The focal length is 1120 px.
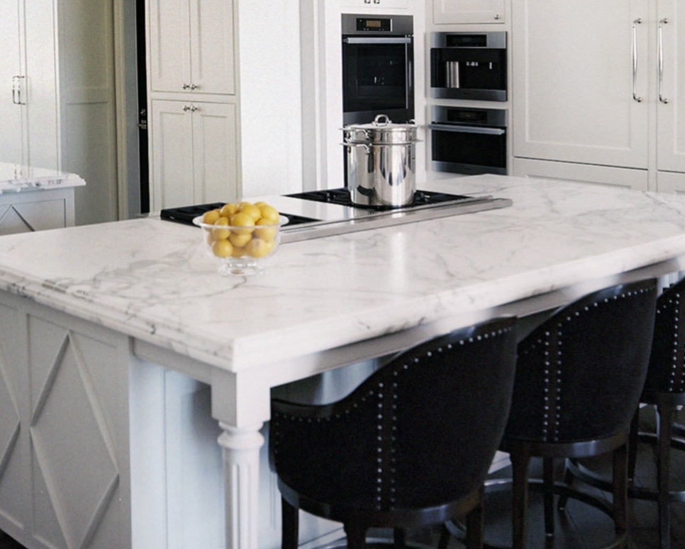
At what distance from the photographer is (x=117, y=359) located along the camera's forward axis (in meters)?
2.47

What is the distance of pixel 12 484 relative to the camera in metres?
2.98

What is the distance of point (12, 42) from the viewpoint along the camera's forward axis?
6.47 metres

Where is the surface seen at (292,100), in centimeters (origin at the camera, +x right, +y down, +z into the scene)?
(-24, -83, 534)

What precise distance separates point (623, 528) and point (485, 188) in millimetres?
1618

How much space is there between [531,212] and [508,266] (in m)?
0.91

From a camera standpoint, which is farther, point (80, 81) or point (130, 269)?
point (80, 81)

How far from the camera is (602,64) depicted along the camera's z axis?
18.1ft

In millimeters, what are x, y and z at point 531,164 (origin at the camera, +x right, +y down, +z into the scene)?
(975, -572, 5881)

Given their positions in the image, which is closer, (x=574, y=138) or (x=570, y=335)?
(x=570, y=335)

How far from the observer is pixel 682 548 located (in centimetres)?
318

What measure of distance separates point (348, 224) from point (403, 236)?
7.2 inches

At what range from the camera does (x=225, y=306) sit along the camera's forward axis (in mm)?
2390

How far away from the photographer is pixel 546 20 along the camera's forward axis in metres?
5.68

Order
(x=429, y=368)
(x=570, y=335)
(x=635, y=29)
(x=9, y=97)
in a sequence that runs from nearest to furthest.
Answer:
(x=429, y=368), (x=570, y=335), (x=635, y=29), (x=9, y=97)

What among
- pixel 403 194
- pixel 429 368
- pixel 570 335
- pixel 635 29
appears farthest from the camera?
pixel 635 29

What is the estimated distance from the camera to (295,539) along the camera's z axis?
272 centimetres

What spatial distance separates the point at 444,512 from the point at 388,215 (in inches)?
50.9

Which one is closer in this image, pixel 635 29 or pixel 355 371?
pixel 355 371

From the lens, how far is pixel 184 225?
3395mm

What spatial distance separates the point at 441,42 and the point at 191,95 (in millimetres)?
1542

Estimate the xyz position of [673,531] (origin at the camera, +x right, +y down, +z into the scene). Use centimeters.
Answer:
(92, 71, 330)

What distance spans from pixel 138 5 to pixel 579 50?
7.90ft
